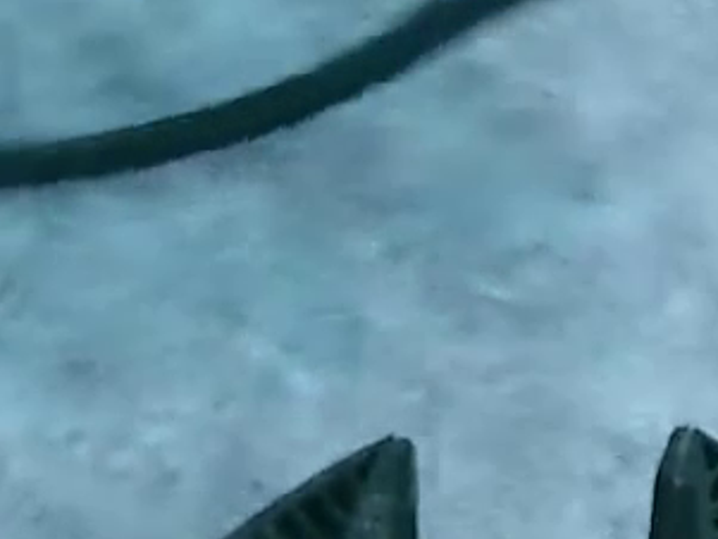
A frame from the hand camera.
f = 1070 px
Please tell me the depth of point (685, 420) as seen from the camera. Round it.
approximately 14 cm
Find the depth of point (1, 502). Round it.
approximately 14 cm
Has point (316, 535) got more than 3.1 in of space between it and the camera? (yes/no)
yes
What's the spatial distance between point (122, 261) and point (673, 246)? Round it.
approximately 7 cm
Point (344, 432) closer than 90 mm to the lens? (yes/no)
no
